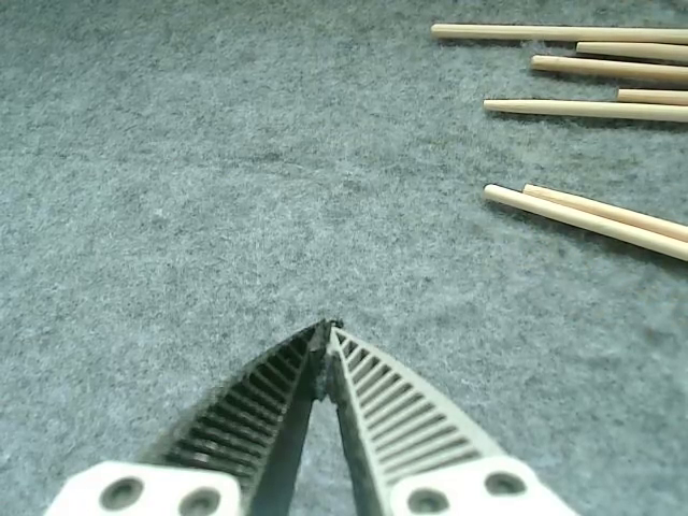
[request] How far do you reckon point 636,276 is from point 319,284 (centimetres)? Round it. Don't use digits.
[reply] Eleven centimetres.
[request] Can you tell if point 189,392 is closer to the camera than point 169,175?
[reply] Yes.
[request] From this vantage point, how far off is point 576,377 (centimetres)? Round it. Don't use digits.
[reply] Fifteen centimetres.
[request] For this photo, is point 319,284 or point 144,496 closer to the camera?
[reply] Point 144,496.
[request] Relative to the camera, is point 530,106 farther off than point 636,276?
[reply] Yes.
